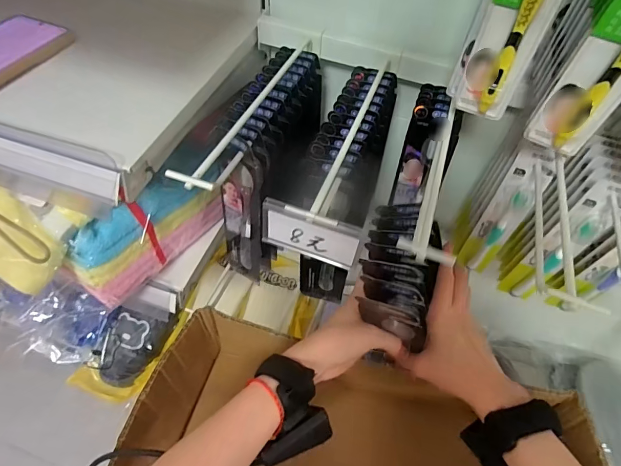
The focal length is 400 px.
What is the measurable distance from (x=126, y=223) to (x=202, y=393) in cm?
22.4

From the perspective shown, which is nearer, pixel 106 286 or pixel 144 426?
pixel 144 426

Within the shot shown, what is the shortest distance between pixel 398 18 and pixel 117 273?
442 mm

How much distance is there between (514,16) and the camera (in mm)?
286

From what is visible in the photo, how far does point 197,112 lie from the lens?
16.66 inches

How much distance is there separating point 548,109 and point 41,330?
3.100ft

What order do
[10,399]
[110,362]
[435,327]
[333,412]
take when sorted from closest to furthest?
1. [435,327]
2. [333,412]
3. [110,362]
4. [10,399]

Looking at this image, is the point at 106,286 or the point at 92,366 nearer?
the point at 106,286

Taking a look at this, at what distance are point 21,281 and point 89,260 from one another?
0.211 feet

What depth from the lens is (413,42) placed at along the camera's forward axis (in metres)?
0.47

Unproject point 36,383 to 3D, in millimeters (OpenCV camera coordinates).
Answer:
(-793, 435, 1155)

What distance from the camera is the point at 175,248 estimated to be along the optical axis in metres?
0.53

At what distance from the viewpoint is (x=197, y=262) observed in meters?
0.56

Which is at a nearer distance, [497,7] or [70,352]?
[497,7]

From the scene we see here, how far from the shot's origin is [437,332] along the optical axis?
372mm

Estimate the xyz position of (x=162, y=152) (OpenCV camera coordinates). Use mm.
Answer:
(-142, -78, 384)

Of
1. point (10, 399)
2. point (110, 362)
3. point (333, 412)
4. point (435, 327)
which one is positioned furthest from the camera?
point (10, 399)

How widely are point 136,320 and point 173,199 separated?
0.44 m

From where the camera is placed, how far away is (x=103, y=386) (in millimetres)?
822

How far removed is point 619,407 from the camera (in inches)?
30.58

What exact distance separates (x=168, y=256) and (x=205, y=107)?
20.2 centimetres

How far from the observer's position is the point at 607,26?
260mm

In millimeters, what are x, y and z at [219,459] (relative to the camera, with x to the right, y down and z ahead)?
(-63, 158, 279)
